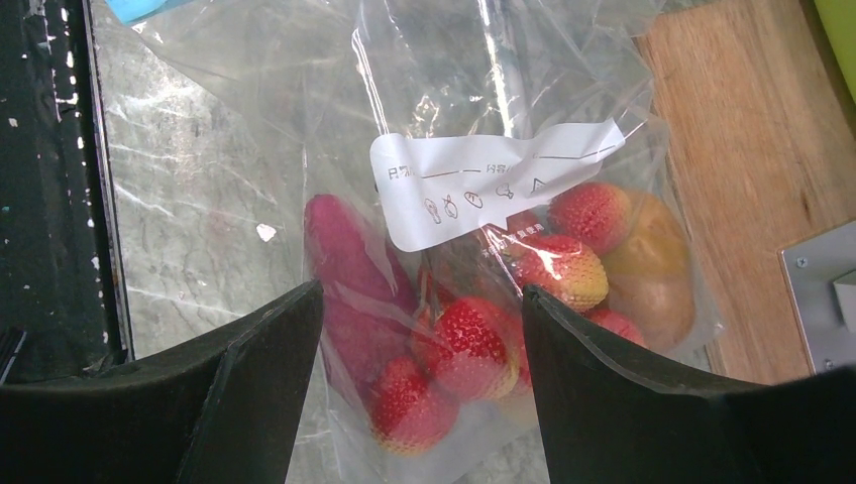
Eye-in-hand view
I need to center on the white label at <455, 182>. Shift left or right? Easy: right.
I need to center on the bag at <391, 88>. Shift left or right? Easy: left.
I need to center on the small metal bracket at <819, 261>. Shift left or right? Easy: right.
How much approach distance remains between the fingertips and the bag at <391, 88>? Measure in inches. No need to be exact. 6 in along the approach axis.
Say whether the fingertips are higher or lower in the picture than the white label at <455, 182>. The fingertips are lower in the picture.
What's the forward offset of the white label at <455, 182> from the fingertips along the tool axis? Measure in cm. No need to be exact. That'd be 5 cm.
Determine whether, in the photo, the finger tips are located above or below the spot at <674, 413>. In the photo, the finger tips are above the spot at <674, 413>.
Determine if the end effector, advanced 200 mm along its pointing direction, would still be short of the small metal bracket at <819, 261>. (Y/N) N.
